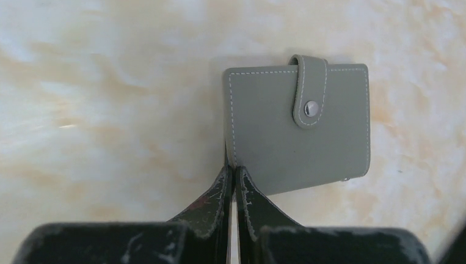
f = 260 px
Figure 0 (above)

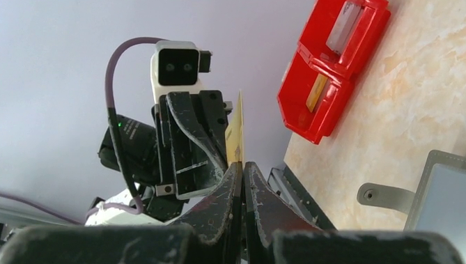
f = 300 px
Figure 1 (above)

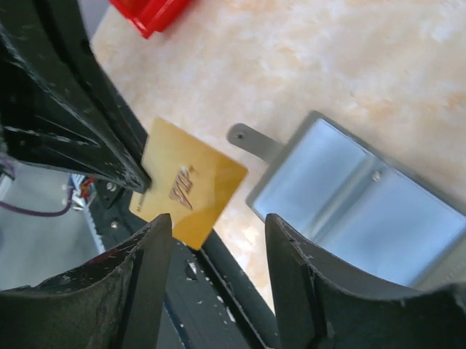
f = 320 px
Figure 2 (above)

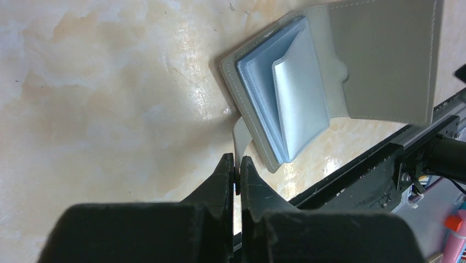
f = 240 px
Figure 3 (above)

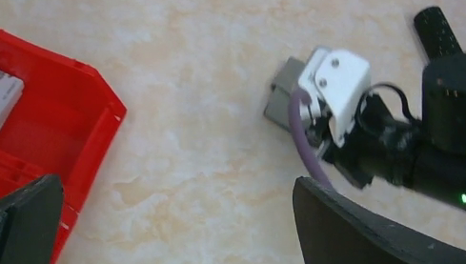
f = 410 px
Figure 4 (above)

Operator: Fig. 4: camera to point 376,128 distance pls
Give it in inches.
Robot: 15.1in
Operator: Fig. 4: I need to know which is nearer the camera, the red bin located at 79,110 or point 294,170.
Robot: the red bin located at 79,110
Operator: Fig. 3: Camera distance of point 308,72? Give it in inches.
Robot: 6.9in
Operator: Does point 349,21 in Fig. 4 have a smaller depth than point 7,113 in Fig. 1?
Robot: yes
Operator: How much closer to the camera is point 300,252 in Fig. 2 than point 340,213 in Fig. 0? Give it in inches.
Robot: 4.2in
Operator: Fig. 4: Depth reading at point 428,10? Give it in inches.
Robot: 26.4in
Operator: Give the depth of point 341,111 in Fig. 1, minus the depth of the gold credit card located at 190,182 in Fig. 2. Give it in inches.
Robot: 12.7in
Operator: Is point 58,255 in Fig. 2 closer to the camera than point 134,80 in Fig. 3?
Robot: no
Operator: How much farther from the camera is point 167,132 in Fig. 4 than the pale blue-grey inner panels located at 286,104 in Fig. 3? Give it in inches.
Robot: 11.7in
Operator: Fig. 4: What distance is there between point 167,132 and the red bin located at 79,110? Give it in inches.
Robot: 4.0in
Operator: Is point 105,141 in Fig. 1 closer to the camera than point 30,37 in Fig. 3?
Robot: no
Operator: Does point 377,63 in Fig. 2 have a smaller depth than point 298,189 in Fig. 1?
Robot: yes
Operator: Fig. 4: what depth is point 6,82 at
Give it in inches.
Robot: 15.3in
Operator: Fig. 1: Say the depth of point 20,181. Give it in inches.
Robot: 30.8in
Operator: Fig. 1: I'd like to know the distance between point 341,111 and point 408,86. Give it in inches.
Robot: 6.1in
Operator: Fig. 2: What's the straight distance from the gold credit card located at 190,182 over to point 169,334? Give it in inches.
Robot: 8.6in
